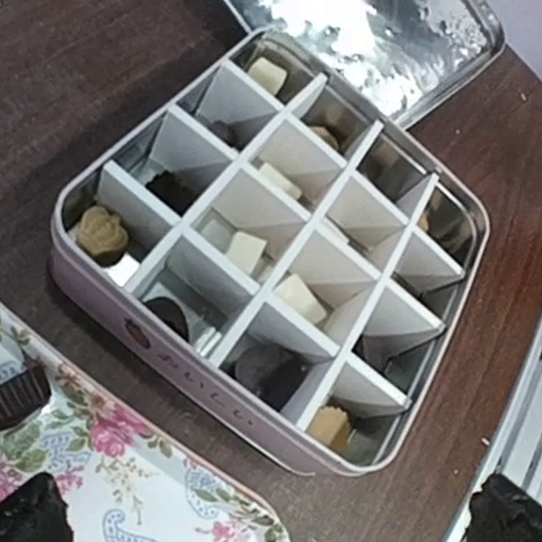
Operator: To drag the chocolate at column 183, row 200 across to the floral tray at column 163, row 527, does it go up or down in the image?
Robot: down
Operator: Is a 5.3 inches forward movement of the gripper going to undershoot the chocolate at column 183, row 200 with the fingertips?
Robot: Yes
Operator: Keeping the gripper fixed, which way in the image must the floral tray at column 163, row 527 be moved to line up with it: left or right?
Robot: right
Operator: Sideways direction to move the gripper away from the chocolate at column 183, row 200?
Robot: right
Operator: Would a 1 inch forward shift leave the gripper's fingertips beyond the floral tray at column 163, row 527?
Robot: No
